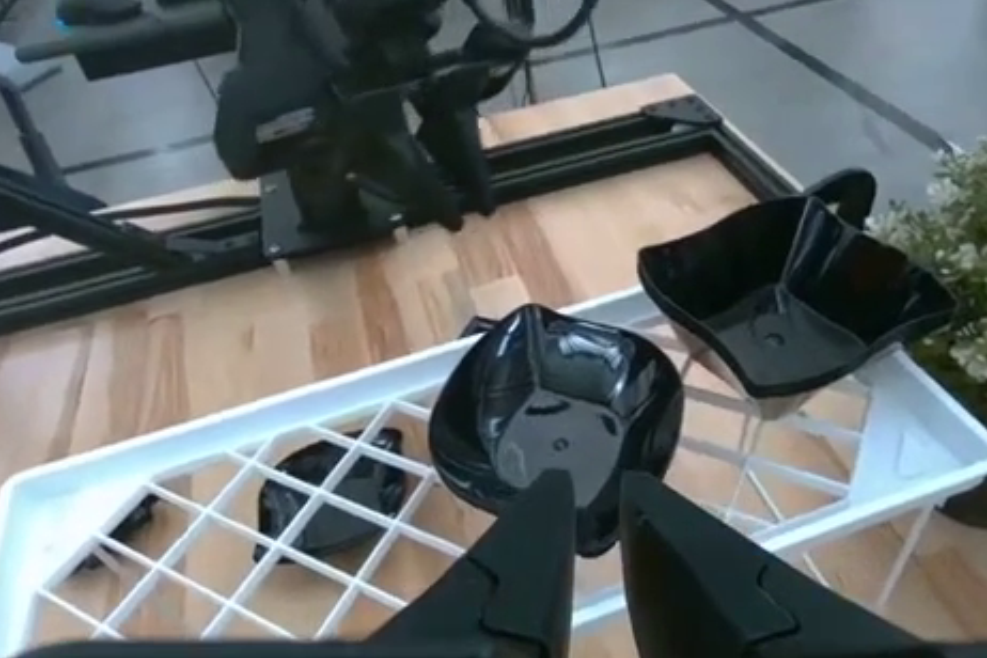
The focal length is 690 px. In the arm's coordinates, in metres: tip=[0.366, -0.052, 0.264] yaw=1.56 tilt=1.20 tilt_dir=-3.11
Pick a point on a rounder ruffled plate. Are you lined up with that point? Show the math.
Rounder ruffled plate: pixel (552, 409)
Spot straight below the gripper: below the image
Error right in the image ≈ -0.014 m
Error up in the image ≈ 0.102 m
Image right, in the arm's axes = (cos(yaw), sin(yaw)) = (cos(1.56), sin(1.56)) = (0.011, 1.000)
Image up, in the arm's axes = (-sin(yaw), cos(yaw)) = (-1.000, 0.011)
Move = error right × image right + error up × image up = -0.014 × (0.011, 1.000) + 0.102 × (-1.000, 0.011) = (-0.102, -0.013) m
New position = tip + move = (0.366, -0.052) + (-0.102, -0.013) = (0.264, -0.065) m
Distance to move = √((-0.102)² + (-0.013)²) = 0.103 m
Lined up (within 0.02 m)? 0.103 ≥ 0.02, so no
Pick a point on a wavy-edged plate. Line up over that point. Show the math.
Wavy-edged plate: pixel (793, 291)
Spot straight below the gripper: below the image
Error right in the image ≈ 0.085 m
Error up in the image ≈ 0.165 m
Image right, in the arm's axes = (cos(yaw), sin(yaw)) = (cos(1.56), sin(1.56)) = (0.011, 1.000)
Image up, in the arm's axes = (-sin(yaw), cos(yaw)) = (-1.000, 0.011)
Move = error right × image right + error up × image up = 0.085 × (0.011, 1.000) + 0.165 × (-1.000, 0.011) = (-0.164, 0.087) m
New position = tip + move = (0.366, -0.052) + (-0.164, 0.087) = (0.202, 0.035) m
Distance to move = √((-0.164)² + 0.087²) = 0.186 m
Lined up before moving (within 0.02 m)? 0.186 ≥ 0.02, so no
